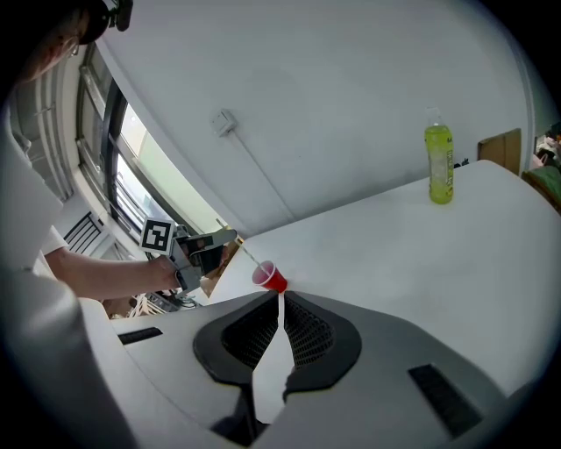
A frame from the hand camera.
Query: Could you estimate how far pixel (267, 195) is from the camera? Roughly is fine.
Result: 0.60 m
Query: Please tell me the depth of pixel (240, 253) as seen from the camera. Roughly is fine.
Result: 0.64 m
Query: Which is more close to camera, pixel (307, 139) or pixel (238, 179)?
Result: pixel (307, 139)
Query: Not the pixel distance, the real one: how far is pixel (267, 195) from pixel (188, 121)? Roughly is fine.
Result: 0.50 m
